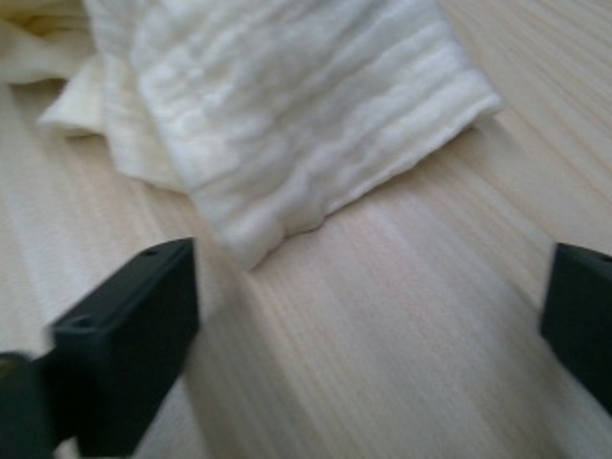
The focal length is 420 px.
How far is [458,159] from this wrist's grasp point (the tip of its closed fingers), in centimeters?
4.2

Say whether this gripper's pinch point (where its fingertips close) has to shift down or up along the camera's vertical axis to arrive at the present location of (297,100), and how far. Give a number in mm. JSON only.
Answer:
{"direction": "up", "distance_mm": 38}

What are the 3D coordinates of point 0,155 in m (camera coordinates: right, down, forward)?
(-0.093, -0.022, 0.131)

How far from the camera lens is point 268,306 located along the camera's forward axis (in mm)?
104

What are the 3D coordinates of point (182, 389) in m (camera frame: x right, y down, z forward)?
(-0.028, 0.037, 0.096)

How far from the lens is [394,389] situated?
0.307ft

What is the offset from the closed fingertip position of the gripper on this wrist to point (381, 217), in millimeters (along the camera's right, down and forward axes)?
(6, -10, 3)

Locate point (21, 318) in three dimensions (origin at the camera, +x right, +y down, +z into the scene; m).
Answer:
(-0.070, 0.022, 0.107)

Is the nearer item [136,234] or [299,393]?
[299,393]

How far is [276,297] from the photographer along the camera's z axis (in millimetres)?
105

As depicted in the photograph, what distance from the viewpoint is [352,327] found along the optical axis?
101mm

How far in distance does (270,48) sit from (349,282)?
0.194ft

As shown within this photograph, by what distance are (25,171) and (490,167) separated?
0.138m

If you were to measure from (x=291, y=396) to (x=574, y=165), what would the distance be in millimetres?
104

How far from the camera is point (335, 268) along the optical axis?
0.354 feet

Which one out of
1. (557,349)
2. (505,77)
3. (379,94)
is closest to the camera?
(557,349)

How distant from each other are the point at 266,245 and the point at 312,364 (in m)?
0.031

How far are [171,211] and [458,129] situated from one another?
83 mm

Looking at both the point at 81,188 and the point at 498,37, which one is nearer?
the point at 81,188

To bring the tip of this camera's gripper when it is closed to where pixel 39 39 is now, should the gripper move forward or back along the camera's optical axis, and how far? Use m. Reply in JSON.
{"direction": "forward", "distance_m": 0.020}

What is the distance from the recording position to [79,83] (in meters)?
0.127

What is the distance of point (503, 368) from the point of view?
9.4cm

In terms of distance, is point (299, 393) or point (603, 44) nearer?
point (299, 393)

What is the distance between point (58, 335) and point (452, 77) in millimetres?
106

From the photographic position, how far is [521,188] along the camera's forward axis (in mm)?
117

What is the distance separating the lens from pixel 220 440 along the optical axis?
91 millimetres

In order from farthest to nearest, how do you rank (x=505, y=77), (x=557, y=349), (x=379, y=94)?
1. (x=505, y=77)
2. (x=379, y=94)
3. (x=557, y=349)
